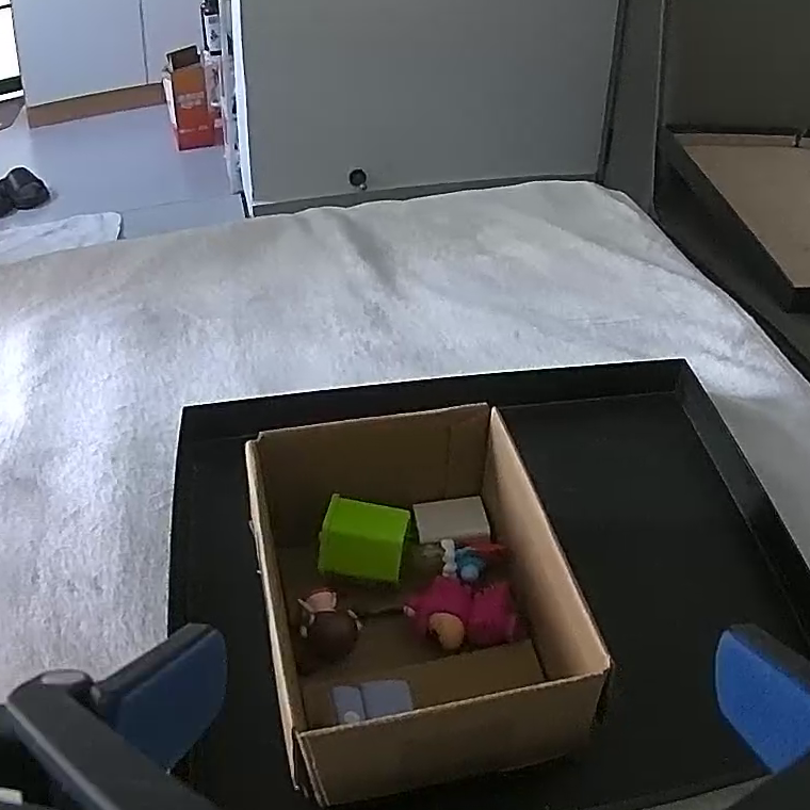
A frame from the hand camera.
Pushing the shallow black tray at <674, 539> leftward: does that bring it nearer the image centre? Return JSON. Answer: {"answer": "yes"}
To group a napkin with the shallow black tray at <674, 539>, which side of the photo, left or right, should it be placed on? Return JSON. Answer: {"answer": "right"}
